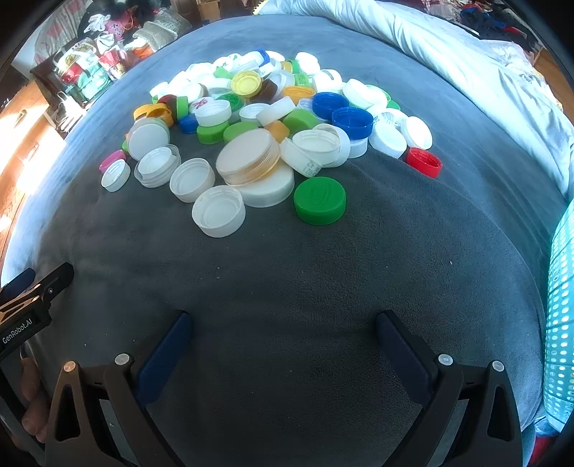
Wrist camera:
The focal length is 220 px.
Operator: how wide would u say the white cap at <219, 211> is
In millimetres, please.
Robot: I'd put it at 29 mm.
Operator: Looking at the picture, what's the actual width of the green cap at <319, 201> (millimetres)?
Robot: Around 29 mm across.
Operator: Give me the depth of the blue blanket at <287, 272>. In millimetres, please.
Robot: The camera is 111 mm from the blue blanket at <287, 272>.
